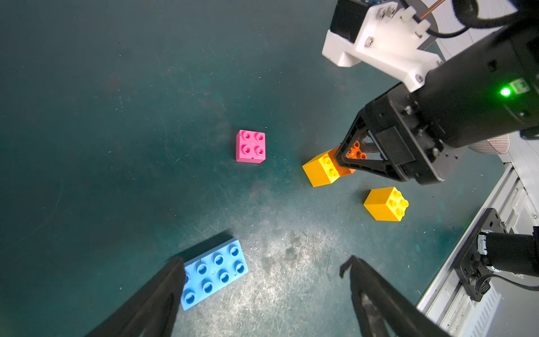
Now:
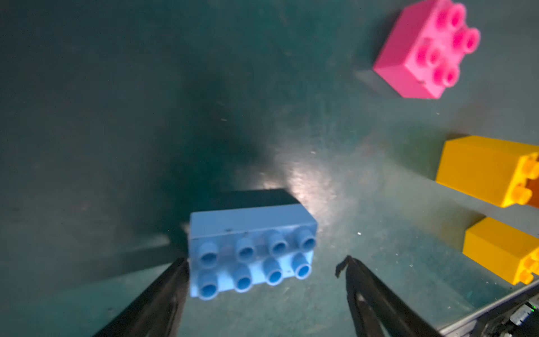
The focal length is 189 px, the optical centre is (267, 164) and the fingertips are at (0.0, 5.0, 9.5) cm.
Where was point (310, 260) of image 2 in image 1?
[244, 261]
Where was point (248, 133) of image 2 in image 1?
[189, 215]
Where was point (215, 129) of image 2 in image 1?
[173, 221]
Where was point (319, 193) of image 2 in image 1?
[242, 227]
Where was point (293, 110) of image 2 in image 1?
[206, 195]
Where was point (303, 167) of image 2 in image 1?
[225, 218]
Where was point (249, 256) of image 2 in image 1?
[205, 271]
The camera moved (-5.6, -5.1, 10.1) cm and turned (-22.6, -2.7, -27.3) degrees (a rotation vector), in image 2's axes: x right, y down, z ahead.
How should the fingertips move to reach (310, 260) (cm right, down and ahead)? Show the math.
Same point in image 1: (244, 261)
Lens distortion: small
Without the rotation = (244, 261) rotated by (22.6, 2.7, 27.3) degrees = (233, 165)
Disparity in y = 165 − 260 = -95 px
Pixels from centre = 165 − 164 = 1 px
Depth = (focal length × move down − pixels from centre × move ahead) / disparity = (189 × (-5.1) − 1 × 10.1) / (-95) = (-963.9 − 10.1) / (-95) = -974 / (-95) = 10.3 cm
Right of the camera ≈ 2.4 cm
Down from the camera ≈ 4.9 cm
From the fingertips = (right, down, depth) − fingertips = (2.4, 4.9, 10.3) − (0.0, 5.0, 9.5) = (2.4, -0.1, 0.8) cm
Between the fingers? maybe
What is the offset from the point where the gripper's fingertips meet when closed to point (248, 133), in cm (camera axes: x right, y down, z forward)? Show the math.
Same point in image 1: (189, 215)
Lens distortion: small
Without the rotation = (189, 215) rotated by (22.6, 2.7, 27.3) degrees = (201, 103)
Disparity in x = 201 − 248 = -47 px
Pixels from centre = 201 − 267 = -66 px
Depth = (focal length × move right − pixels from centre × move ahead) / disparity = (189 × (-5.6) − (-66) × 10.1) / (-47) = (-1058.4 − (-666.6)) / (-47) = -391.8 / (-47) = 8.3 cm
Right of the camera = (x − centre x) × depth / focal length = (248 − 267) × 8.3 / 189 = -0.8 cm
Down from the camera = (y − centre y) × depth / focal length = (133 − 164) × 8.3 / 189 = -1.4 cm
From the fingertips = (right, down, depth) − fingertips = (-0.8, -1.4, 8.3) − (0.0, 5.0, 9.5) = (-0.8, -6.4, -1.2) cm
Between the fingers? no
